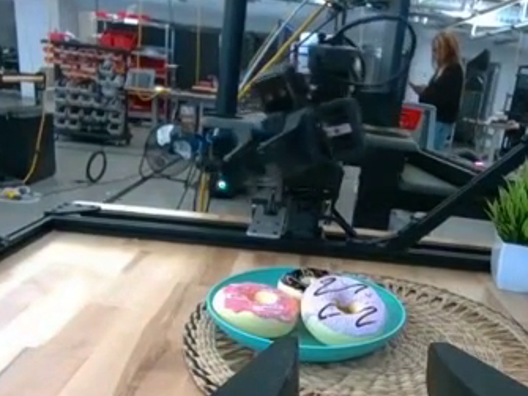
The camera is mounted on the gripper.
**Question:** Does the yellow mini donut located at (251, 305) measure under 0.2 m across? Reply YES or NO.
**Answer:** YES

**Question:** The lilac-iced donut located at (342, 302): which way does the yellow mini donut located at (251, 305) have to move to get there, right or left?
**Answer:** right

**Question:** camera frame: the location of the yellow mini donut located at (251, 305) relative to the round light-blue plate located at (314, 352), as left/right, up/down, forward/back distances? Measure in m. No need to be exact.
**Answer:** left 0.06, up 0.03 and forward 0.06

